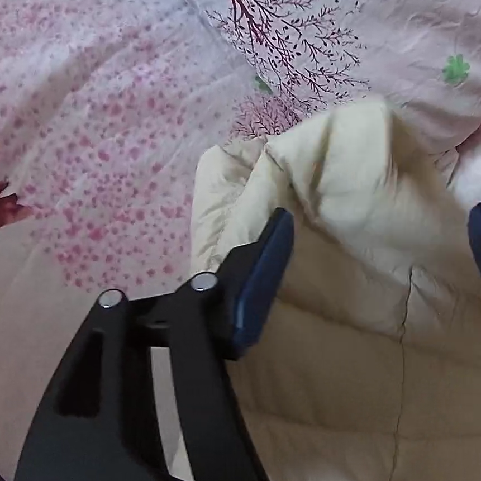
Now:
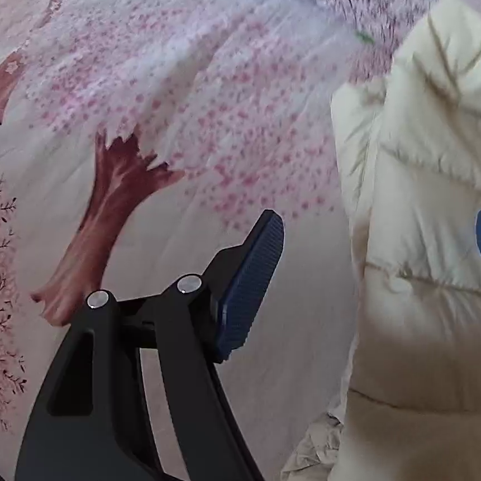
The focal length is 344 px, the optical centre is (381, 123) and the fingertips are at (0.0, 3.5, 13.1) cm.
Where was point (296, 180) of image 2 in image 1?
[146, 241]
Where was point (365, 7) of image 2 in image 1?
[266, 55]
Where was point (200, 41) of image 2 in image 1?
[81, 53]
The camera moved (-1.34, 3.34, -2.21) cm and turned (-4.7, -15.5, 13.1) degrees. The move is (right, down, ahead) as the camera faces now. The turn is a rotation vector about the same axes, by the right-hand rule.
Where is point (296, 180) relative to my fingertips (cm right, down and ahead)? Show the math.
In image 1: (146, 241)
Lens distortion: too large to triangulate
Depth ~ 17.4 cm
Right of the camera ~ -4.5 cm
Down from the camera ~ 3.0 cm
From the fingertips = (right, down, depth) - fingertips = (-4.5, 3.0, 17.4) - (0.0, 3.5, 13.1) = (-4.5, -0.5, 4.3) cm
Between the fingers? no
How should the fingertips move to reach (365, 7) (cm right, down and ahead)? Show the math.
In image 1: (266, 55)
Lens distortion: too large to triangulate
Depth ~ 23.3 cm
Right of the camera ~ -1.2 cm
Down from the camera ~ -8.2 cm
From the fingertips = (right, down, depth) - fingertips = (-1.2, -8.2, 23.3) - (0.0, 3.5, 13.1) = (-1.2, -11.7, 10.2) cm
Between the fingers? no
